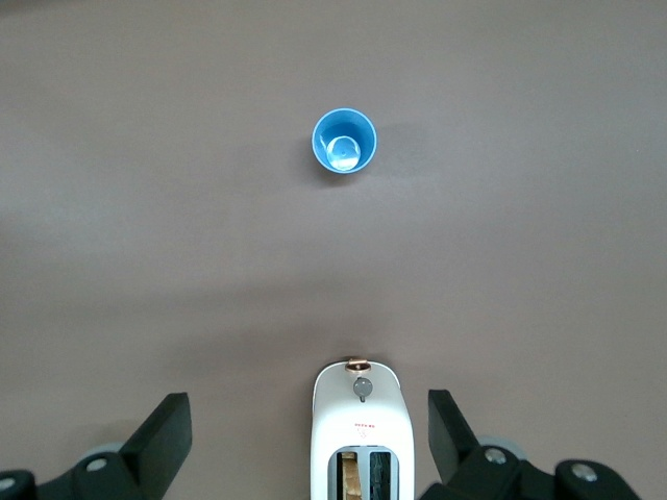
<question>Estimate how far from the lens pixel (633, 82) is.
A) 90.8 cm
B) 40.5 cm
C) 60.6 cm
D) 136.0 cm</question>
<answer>C) 60.6 cm</answer>
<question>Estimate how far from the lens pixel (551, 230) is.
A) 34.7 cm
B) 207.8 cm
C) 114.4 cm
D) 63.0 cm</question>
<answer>D) 63.0 cm</answer>
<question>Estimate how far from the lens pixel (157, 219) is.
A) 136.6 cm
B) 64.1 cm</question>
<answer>B) 64.1 cm</answer>
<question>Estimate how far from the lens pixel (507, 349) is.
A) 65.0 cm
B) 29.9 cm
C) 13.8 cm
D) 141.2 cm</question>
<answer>A) 65.0 cm</answer>
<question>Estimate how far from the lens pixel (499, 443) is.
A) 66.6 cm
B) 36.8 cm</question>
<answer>A) 66.6 cm</answer>
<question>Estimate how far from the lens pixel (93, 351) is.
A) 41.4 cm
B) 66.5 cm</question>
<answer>B) 66.5 cm</answer>
